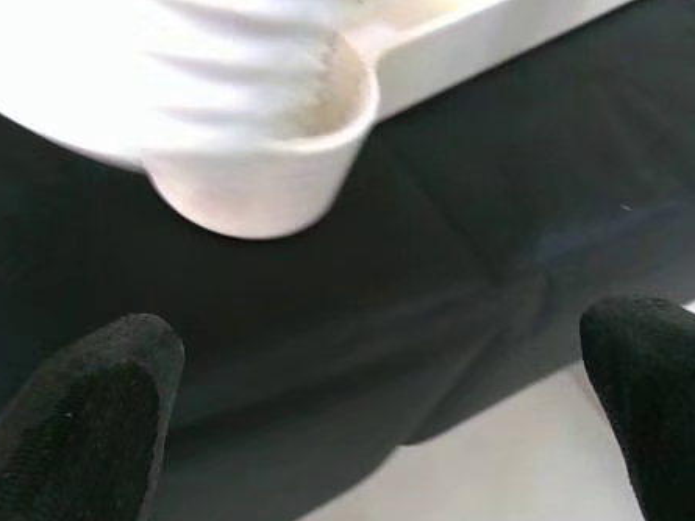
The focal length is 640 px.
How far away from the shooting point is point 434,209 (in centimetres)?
29.5

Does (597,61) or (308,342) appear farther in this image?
(597,61)

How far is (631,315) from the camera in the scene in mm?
94

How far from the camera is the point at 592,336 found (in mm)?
101

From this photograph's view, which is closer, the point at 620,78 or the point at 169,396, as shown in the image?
the point at 169,396

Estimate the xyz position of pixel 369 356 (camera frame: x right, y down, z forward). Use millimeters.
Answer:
(10, 42, 279)

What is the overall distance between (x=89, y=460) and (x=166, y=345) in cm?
2.5

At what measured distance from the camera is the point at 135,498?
2.98 inches

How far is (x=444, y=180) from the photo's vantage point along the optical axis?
1.000 ft

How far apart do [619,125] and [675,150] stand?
3.4 cm

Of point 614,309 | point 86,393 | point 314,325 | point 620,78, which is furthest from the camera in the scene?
point 620,78

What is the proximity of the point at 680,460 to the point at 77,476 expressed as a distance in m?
0.069

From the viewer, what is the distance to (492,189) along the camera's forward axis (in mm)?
307

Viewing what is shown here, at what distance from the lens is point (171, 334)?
98mm

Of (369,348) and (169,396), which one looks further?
(369,348)

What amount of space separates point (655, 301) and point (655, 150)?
28.3 cm

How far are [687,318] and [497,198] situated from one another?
8.70 inches

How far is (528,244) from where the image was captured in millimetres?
300

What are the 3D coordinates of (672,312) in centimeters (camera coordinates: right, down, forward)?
(4.7, 0.8, 9.2)

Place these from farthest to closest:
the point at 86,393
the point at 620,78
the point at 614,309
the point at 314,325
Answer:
1. the point at 620,78
2. the point at 314,325
3. the point at 614,309
4. the point at 86,393

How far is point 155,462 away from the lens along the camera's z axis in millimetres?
85

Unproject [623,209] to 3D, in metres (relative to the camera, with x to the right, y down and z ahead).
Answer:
(0.140, -0.025, 0.321)
